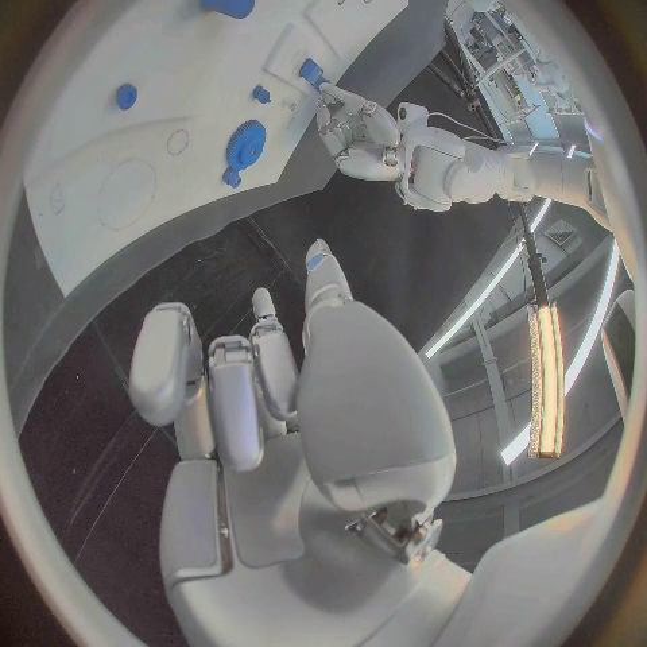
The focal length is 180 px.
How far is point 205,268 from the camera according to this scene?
655mm

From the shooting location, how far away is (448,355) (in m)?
2.305

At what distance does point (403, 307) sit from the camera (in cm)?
113.6

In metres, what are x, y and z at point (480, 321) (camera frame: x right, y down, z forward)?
(2.404, -0.023, 2.044)

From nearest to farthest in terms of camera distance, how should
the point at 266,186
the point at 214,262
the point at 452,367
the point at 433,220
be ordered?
the point at 266,186 < the point at 214,262 < the point at 433,220 < the point at 452,367

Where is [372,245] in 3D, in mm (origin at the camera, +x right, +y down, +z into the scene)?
(323, -362, 998)

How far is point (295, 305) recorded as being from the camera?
3.099 ft

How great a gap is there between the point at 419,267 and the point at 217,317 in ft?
3.750

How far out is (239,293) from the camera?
762 millimetres

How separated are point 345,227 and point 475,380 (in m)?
2.679

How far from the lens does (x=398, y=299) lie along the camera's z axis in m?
1.120

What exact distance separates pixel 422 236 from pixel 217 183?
110.2 cm

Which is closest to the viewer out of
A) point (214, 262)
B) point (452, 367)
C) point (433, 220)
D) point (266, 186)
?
point (266, 186)

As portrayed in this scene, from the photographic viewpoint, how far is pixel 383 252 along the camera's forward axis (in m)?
1.008

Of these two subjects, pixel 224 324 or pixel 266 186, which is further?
pixel 224 324

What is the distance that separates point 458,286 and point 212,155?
1.422 meters

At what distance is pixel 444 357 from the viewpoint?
2.308 metres

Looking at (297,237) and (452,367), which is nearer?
(297,237)

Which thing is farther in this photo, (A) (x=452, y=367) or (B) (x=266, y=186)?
(A) (x=452, y=367)

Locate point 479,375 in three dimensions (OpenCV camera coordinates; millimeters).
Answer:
(2407, 621, 2030)

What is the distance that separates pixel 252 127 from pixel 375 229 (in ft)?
3.024

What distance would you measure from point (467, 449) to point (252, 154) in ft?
10.541

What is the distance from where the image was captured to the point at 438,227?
907 millimetres
